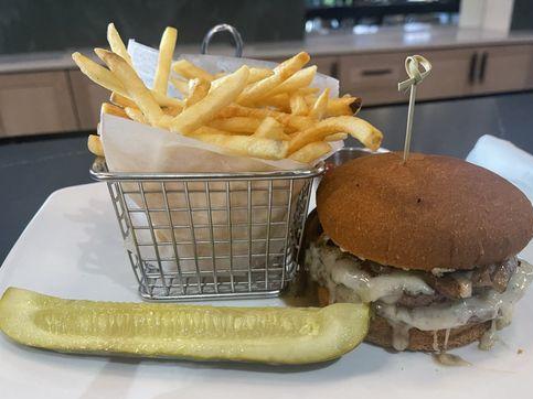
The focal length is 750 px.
<question>How far off is the spot at [259, 107] from whoever took this picture (millimeters)? A rough figure will do.</question>
<answer>405 mm</answer>
<question>Along the viewing direction, how far away is the bottom bun at [417, 335] (millimeters)? A rough figure will do.</question>
<answer>368 mm</answer>
<question>220 mm: is the toasted bun at [423, 212] farther than that from the camera?</question>
<answer>yep</answer>
<question>More than 610 mm between the camera and the wire mesh basket at [210, 229]?</question>
<answer>nope</answer>
<question>Estimate how far from the lens the wooden skewer stick is. Report lengths in millimeters. A rough figure will do.</question>
<answer>371 mm</answer>
<question>Could you check if the pile of french fries is closer to the camera than 200 mm?</question>
<answer>nope</answer>
<question>what is distance of the spot at [25, 366] to the camera
Report lengths in millimeters. A rough figure will do.</question>
<answer>352 mm</answer>
